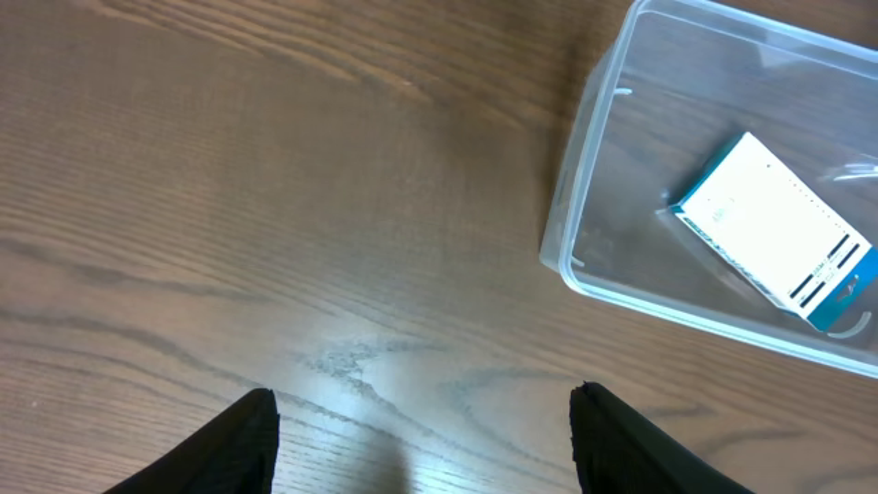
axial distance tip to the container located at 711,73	31.3cm
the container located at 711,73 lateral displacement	right: 21.8cm
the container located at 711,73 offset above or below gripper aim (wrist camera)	up: 4.2cm
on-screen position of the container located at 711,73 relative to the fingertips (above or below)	above
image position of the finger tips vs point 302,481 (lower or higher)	higher
